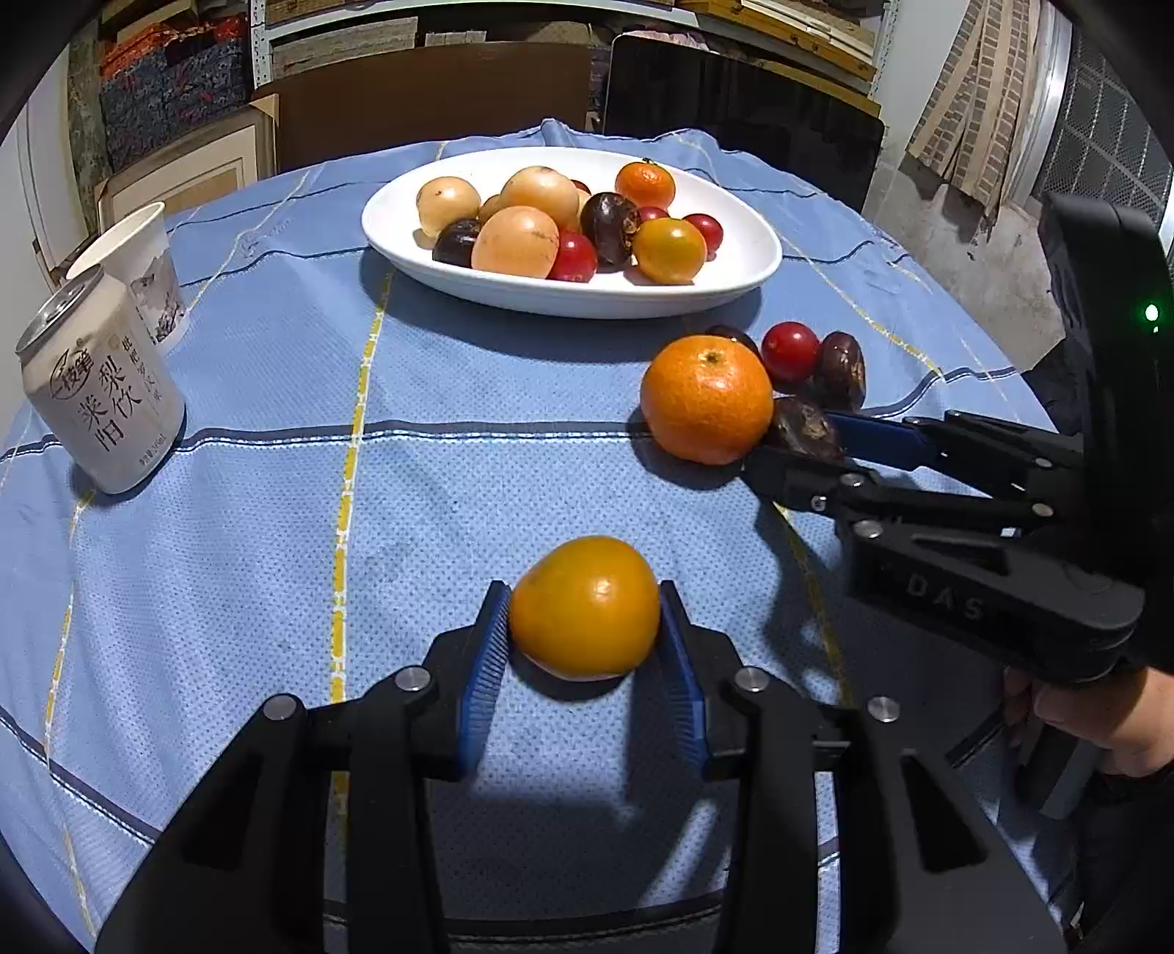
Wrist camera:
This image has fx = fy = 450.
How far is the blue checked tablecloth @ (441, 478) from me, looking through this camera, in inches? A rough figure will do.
6 in.
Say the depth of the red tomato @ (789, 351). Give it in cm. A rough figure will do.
19 cm.
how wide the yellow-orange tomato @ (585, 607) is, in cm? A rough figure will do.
4 cm.
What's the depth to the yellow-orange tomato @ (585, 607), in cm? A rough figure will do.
10 cm.
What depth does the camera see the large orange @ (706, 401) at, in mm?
137 mm.
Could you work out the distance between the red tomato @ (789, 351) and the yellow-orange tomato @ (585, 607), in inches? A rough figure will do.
6 in.
